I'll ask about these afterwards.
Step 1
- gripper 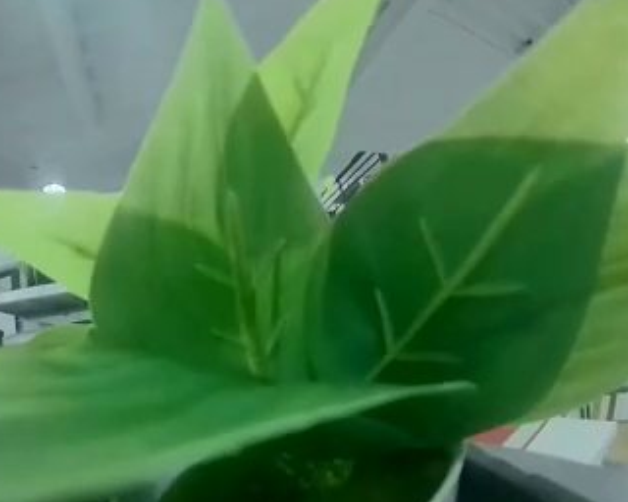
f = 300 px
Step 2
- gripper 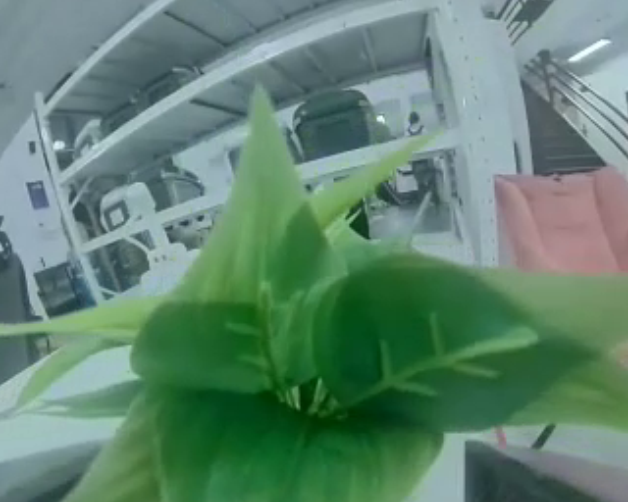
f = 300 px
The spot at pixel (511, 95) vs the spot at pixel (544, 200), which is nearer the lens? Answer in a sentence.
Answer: That would be the spot at pixel (544, 200).
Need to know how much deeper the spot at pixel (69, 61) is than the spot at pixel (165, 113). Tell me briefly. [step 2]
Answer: 2.7 ft.
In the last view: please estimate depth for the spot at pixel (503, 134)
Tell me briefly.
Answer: Depth: 3.7 ft.
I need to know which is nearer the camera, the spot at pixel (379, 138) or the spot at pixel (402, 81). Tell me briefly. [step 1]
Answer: The spot at pixel (402, 81).
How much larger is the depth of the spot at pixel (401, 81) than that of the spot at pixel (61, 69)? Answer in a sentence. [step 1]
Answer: It's 3.9 ft farther away.
